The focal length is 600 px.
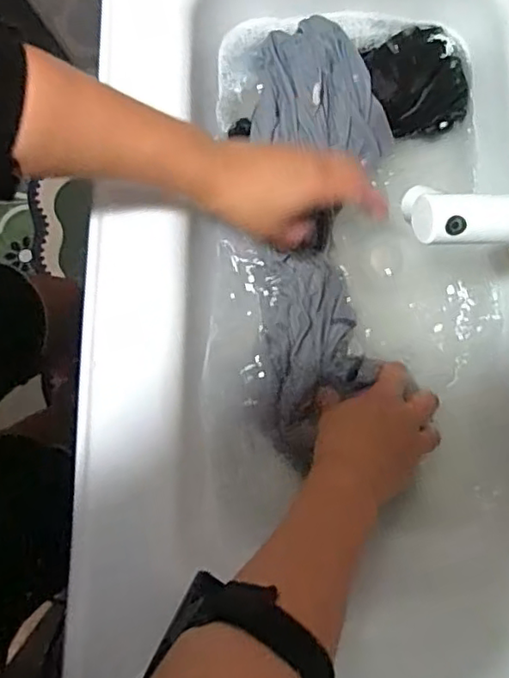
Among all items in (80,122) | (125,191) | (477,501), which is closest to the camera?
(80,122)

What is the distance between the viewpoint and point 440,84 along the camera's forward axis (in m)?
0.52

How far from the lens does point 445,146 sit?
55.5cm

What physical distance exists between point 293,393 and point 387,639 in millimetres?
182

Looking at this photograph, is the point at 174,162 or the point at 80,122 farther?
the point at 174,162

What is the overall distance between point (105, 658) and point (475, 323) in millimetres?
367

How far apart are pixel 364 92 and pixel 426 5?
113mm

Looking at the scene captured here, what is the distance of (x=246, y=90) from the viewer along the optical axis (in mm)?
531

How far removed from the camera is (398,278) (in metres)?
0.56

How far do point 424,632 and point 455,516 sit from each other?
87 millimetres

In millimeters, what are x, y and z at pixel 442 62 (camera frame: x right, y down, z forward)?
(177, -262, 511)

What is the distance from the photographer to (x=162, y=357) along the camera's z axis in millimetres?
486

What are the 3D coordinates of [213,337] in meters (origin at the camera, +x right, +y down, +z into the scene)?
(-0.034, -0.010, 0.535)

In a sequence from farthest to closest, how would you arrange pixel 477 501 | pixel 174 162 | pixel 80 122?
pixel 477 501 > pixel 174 162 > pixel 80 122

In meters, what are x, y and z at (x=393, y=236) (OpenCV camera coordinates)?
(0.134, -0.103, 0.562)

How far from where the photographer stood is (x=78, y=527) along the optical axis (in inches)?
18.54

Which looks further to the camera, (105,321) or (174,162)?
(105,321)

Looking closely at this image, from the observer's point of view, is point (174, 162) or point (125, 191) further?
point (125, 191)

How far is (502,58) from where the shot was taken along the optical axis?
0.53m

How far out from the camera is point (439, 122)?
0.55m

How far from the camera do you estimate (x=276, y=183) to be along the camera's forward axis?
0.40 m

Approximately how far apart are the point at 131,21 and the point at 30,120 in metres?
0.24

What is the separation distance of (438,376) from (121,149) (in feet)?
1.15
